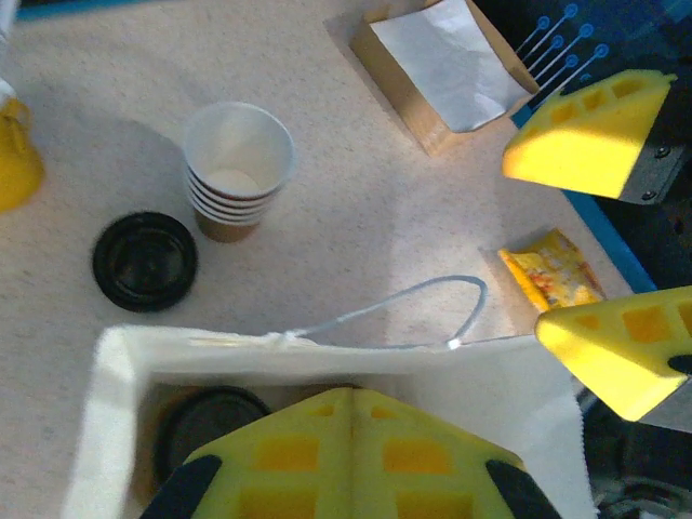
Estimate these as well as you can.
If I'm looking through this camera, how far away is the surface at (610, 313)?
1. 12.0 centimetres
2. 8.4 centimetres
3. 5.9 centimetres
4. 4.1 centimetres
1.
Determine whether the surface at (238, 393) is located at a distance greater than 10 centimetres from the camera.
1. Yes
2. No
1.
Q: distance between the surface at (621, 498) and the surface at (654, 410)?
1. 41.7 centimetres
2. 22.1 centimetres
1.
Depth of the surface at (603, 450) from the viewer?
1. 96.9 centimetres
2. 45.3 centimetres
2.
